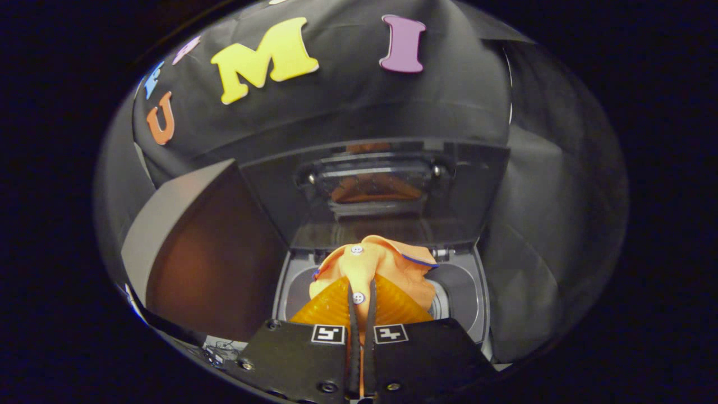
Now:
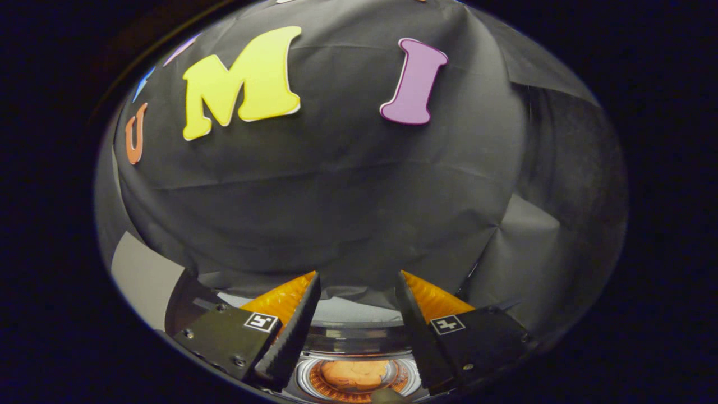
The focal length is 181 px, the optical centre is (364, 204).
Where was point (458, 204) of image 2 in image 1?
[459, 132]
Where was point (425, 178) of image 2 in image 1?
[427, 112]
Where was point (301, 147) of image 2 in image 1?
[324, 94]
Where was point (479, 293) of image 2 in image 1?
[501, 225]
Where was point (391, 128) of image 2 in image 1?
[392, 76]
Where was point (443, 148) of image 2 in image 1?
[437, 88]
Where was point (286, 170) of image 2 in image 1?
[314, 112]
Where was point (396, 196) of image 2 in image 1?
[406, 127]
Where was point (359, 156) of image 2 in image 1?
[370, 97]
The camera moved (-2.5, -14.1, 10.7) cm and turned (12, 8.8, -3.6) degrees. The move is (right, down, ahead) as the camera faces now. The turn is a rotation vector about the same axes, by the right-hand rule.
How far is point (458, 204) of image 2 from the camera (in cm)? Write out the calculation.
In image 1: (459, 132)
Lens distortion: too large to triangulate
Depth ≈ 47.5 cm
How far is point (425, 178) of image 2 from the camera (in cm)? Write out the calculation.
In image 1: (427, 112)
Lens distortion: too large to triangulate
Depth ≈ 47.4 cm
